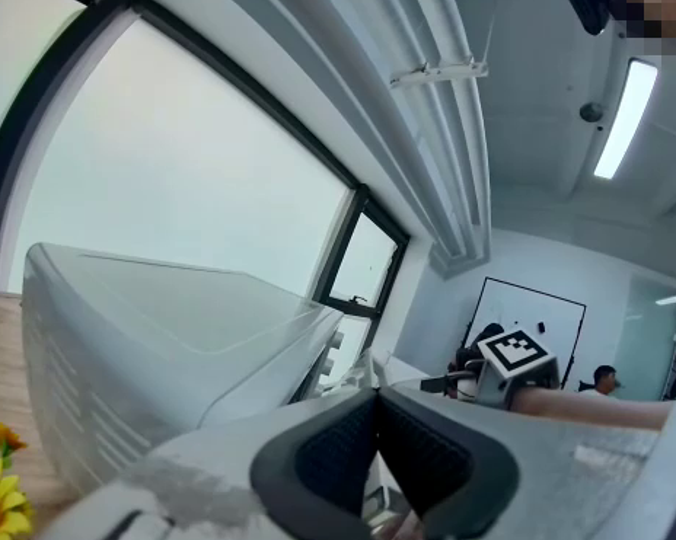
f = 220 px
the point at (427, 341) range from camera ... 255.9 cm.
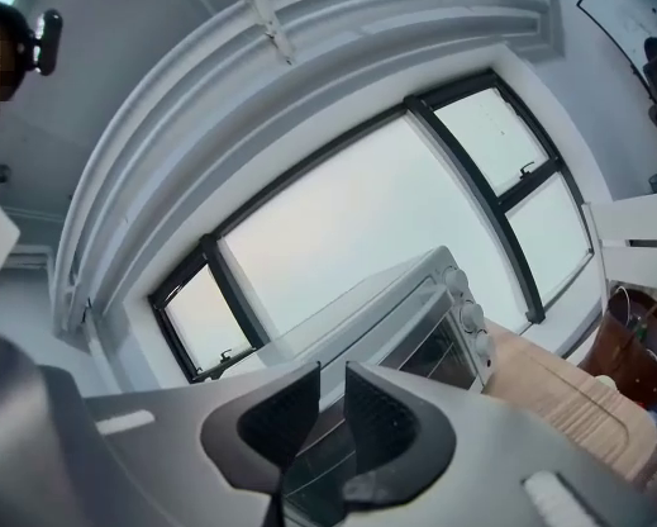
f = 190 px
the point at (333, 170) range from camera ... 114.1 cm.
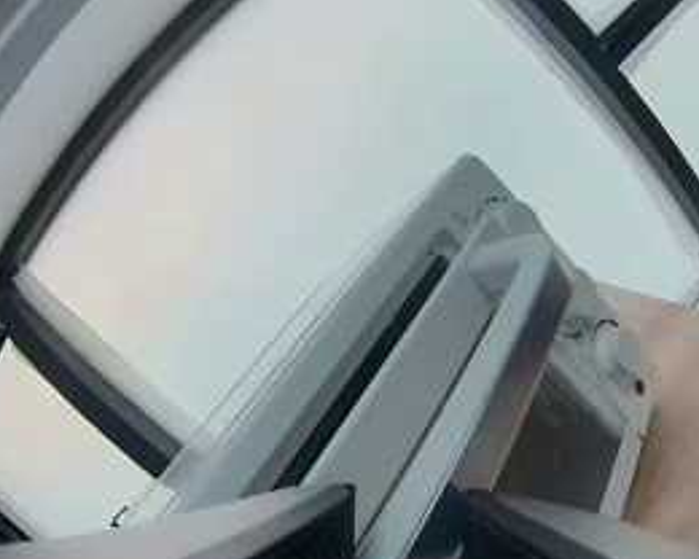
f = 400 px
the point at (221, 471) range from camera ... 15.5 cm.
